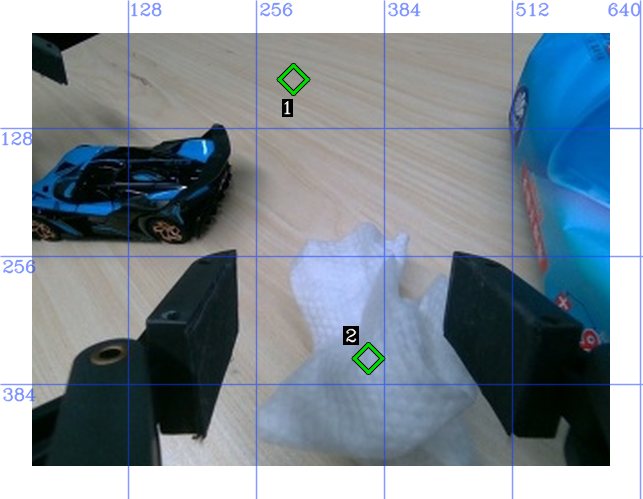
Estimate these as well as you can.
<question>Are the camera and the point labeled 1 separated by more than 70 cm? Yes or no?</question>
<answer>no</answer>
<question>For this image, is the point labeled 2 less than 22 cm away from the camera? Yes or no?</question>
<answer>yes</answer>
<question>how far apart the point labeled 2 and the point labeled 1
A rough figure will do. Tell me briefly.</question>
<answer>I'd say 28 cm.</answer>
